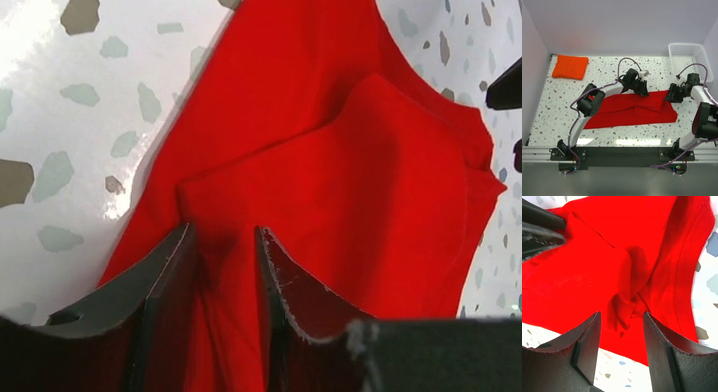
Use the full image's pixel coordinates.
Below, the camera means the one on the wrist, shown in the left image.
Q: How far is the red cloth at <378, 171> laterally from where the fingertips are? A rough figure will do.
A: 7 centimetres right
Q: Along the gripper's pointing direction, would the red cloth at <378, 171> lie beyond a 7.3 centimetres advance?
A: no
